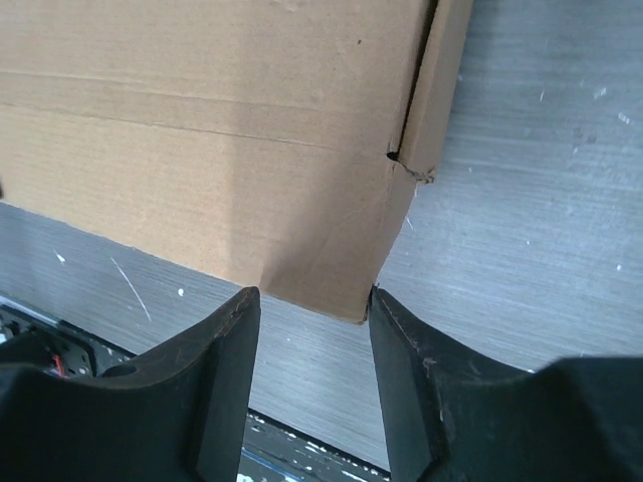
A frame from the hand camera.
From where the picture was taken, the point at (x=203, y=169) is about 0.158 m away.
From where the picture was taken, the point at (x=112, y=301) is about 0.451 m away.
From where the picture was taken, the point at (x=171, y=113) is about 0.161 m away.
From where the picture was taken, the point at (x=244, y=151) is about 0.148 m away.
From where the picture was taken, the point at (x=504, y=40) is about 0.205 m away.
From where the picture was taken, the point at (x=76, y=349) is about 0.511 m away.
